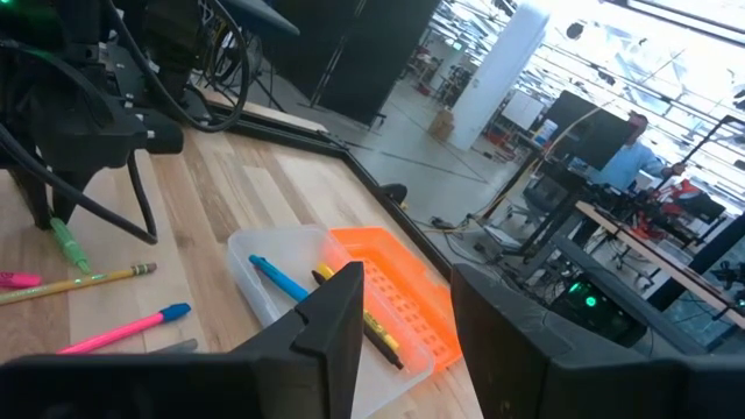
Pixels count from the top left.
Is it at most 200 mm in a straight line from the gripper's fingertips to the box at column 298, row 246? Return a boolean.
false
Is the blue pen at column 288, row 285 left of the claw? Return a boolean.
true
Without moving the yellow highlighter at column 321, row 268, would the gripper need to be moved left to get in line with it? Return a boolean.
true
